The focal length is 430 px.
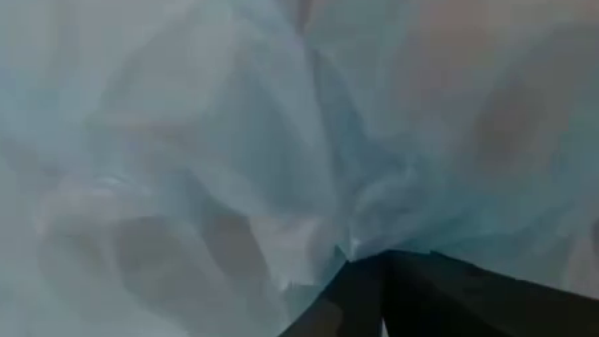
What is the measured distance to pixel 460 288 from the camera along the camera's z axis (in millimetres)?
68

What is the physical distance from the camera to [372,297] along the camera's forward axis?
73 mm

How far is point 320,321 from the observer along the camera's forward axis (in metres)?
0.065

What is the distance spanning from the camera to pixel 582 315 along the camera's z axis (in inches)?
1.99
